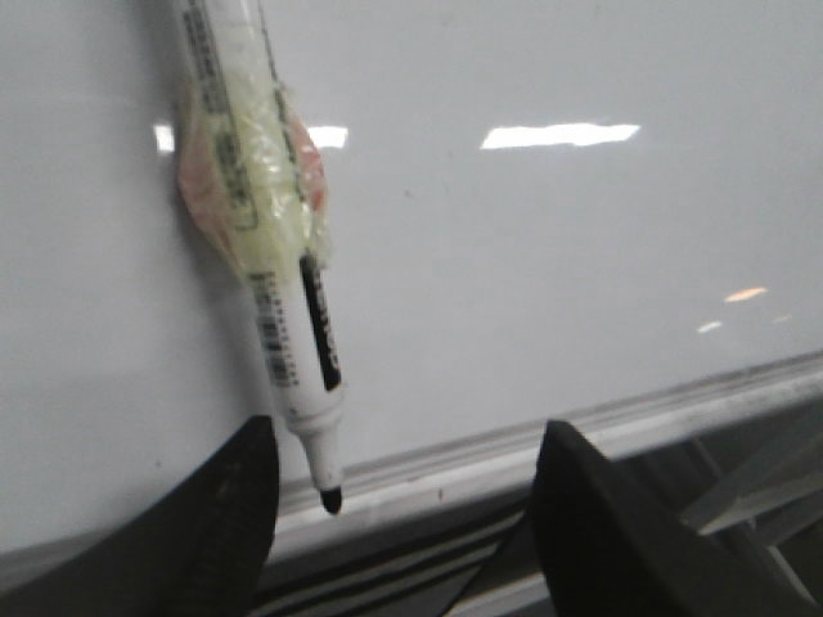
What's the straight-line gap from fingertip to the whiteboard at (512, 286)?
(a) 12.8 cm (b) 8.4 cm
Answer:
(b)
Does the ray from the fingers go within 2.4 cm of the marker at (252, 208)?
(a) No (b) Yes
Answer:
(a)
Along the approach axis only, how far from the fingertips to the marker at (252, 208) in cm?
Answer:
1.6 cm
